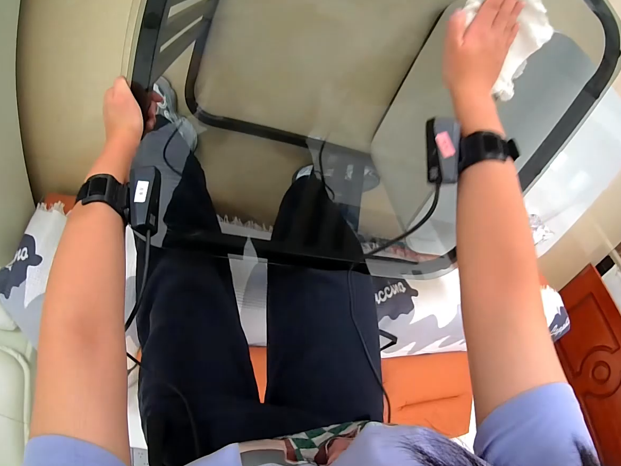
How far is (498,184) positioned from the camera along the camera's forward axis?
27.6cm

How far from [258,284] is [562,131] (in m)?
0.803

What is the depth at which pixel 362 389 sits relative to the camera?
46.1 centimetres

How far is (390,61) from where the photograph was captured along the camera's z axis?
2.463 ft

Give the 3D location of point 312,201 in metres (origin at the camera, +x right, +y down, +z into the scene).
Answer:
(0.004, -0.070, 0.727)

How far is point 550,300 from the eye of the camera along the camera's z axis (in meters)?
1.320

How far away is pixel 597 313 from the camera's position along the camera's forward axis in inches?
64.59

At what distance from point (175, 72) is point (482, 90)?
708mm

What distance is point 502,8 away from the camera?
267mm

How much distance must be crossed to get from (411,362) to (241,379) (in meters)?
1.062

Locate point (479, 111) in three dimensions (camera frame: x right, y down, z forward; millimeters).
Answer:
(179, -133, 301)

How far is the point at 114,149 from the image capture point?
299 millimetres

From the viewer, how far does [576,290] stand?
176.2 cm

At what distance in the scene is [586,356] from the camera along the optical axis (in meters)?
1.807

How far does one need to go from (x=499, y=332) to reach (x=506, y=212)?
111 millimetres

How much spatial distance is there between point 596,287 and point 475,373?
2.421 m

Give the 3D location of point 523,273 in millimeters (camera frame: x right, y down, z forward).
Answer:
(186, 36, 240)

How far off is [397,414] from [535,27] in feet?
5.068
